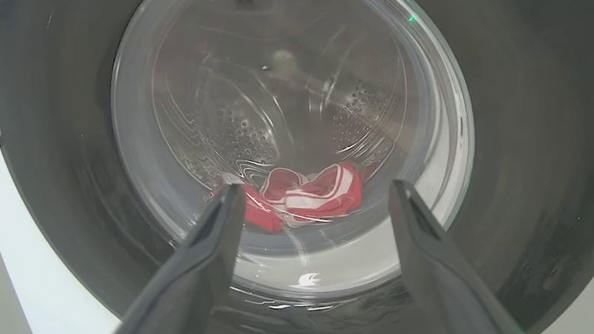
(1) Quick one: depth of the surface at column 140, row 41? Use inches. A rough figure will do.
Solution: 13 in.
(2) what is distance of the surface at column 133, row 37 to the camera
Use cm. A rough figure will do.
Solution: 34 cm.
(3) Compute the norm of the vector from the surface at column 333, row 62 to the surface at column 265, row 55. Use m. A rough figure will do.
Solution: 0.07 m.
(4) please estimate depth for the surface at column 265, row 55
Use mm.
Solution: 381 mm.
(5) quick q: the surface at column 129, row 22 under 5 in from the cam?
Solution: No.
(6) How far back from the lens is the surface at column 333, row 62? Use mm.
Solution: 375 mm.
